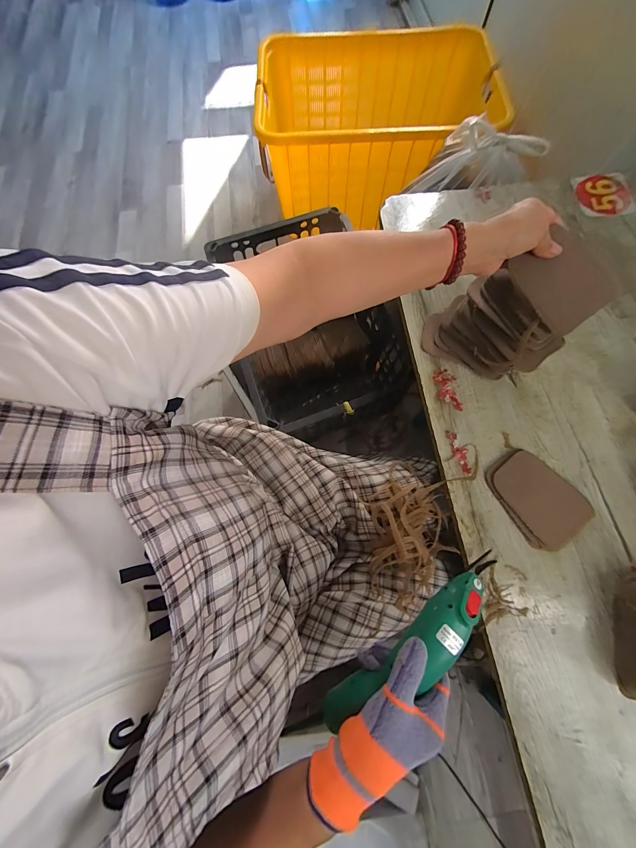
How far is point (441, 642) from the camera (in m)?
0.291
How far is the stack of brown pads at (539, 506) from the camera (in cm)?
42.7
